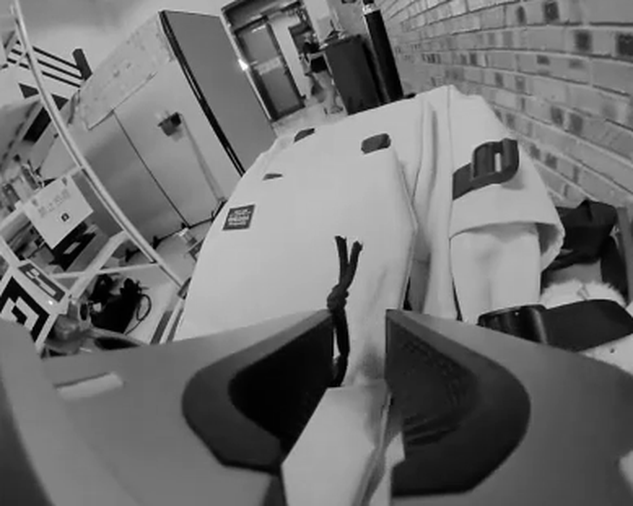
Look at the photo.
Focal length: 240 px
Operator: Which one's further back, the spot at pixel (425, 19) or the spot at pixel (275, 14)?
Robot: The more distant is the spot at pixel (275, 14).
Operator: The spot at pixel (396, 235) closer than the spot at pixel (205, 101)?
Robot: yes
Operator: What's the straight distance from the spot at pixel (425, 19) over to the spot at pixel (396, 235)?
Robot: roughly 116.0 cm
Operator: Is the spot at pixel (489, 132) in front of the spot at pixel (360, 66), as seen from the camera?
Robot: yes
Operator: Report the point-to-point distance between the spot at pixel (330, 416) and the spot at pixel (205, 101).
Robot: About 225.9 cm, straight-line.
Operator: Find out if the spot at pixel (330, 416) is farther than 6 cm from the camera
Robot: yes
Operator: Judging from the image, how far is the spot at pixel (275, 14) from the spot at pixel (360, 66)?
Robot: Somewhere around 333.3 cm.
